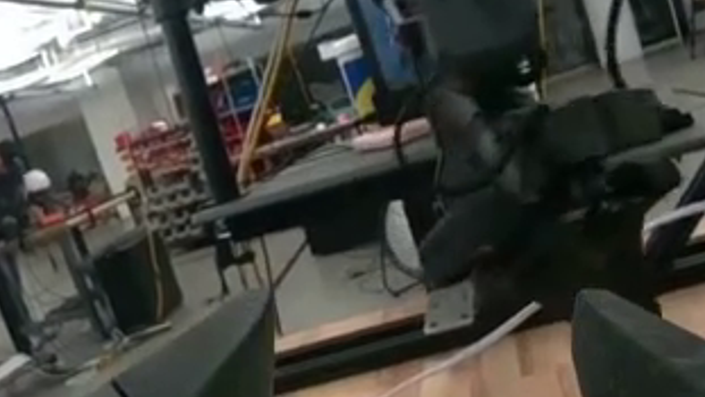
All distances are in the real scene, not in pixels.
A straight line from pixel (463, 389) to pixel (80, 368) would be 389 cm long.
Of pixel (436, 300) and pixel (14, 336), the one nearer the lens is pixel (436, 300).
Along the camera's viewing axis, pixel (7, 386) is 397 cm out.
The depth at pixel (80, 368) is 407 cm.
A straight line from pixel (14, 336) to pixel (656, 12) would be 430 cm long.
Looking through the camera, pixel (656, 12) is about 460 cm away.
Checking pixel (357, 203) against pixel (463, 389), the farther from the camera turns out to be pixel (357, 203).
